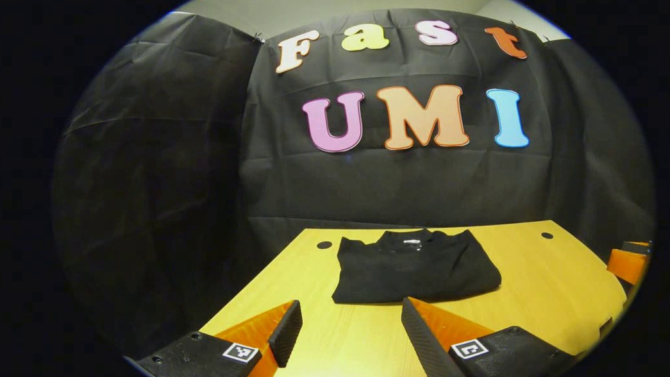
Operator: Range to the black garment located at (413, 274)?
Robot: 37.5 cm
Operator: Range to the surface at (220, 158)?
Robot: 80.2 cm
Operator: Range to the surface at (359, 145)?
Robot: 83.5 cm
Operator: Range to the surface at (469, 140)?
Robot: 64.8 cm
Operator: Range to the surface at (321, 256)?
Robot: 55.4 cm
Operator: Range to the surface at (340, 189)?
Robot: 89.1 cm
